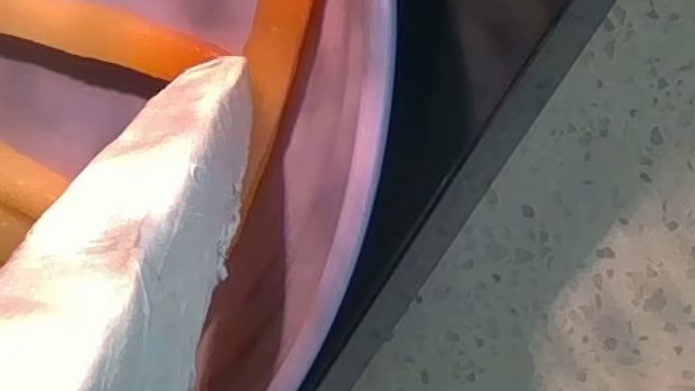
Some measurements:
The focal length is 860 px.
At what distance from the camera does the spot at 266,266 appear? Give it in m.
0.139 m
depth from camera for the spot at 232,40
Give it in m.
0.143 m
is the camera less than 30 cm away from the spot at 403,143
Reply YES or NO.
YES
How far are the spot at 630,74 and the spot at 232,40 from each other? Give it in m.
0.086 m
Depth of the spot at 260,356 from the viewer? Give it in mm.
136 mm
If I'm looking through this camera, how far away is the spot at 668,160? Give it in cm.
17.7 cm
